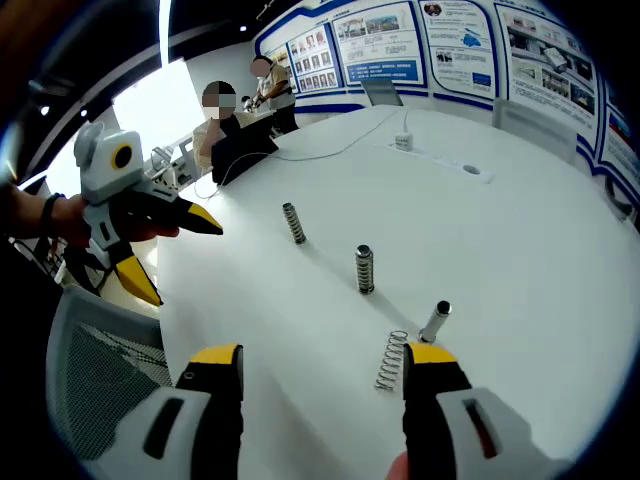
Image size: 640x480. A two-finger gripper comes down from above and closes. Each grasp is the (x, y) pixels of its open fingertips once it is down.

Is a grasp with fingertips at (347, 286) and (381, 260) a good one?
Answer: Yes

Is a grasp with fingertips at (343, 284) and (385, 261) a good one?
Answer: Yes

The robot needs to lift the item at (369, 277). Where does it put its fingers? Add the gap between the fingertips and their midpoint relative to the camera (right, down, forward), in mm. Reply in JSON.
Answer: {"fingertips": [[345, 274], [385, 270]], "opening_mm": 37, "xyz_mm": [37, 23, 189]}

